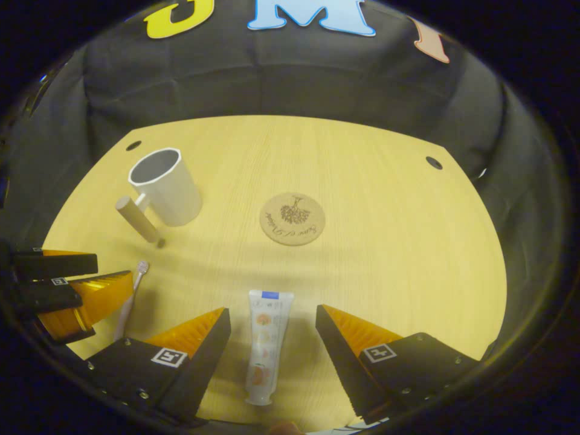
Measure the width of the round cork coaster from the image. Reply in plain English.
Looks like 95 mm.
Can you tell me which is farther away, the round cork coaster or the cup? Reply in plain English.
The round cork coaster is the farther one.
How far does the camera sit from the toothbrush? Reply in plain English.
Maybe 225 mm.
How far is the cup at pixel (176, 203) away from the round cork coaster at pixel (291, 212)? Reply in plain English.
Approximately 164 mm.
